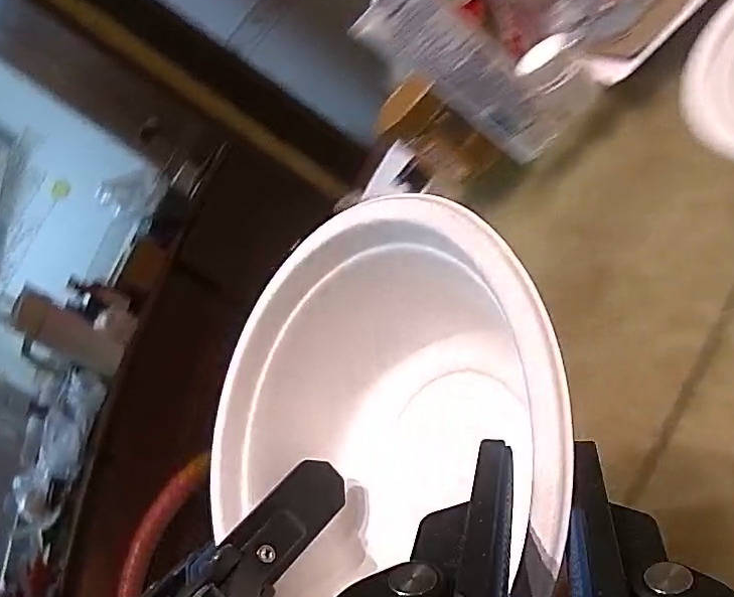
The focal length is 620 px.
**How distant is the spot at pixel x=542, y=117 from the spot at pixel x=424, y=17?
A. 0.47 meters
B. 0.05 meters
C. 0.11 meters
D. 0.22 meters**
C

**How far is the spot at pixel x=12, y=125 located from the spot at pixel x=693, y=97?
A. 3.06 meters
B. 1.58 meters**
B

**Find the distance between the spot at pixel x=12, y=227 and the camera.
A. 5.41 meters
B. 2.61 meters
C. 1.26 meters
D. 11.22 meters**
C

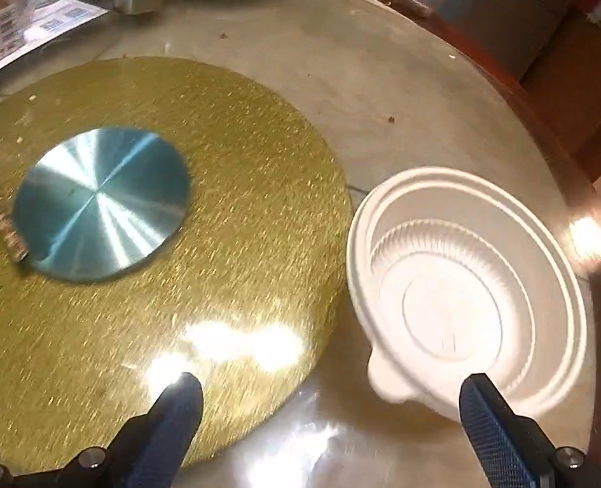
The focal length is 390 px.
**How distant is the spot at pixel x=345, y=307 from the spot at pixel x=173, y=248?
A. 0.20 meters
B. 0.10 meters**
B

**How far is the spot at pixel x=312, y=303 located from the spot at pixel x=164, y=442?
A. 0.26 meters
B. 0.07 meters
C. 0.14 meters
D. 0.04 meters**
C

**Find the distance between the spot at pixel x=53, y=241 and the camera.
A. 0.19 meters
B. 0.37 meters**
A

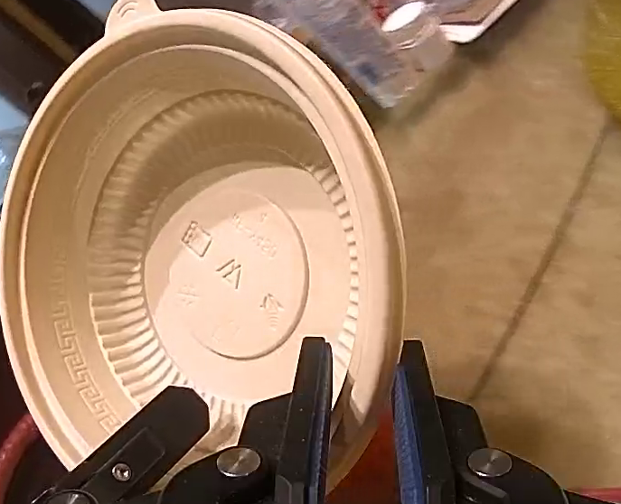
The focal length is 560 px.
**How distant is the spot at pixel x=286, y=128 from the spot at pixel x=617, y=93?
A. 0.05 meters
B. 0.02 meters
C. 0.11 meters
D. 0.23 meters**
D

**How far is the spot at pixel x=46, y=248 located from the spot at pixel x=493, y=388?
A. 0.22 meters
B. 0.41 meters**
A

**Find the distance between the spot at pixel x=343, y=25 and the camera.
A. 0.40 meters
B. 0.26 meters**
A

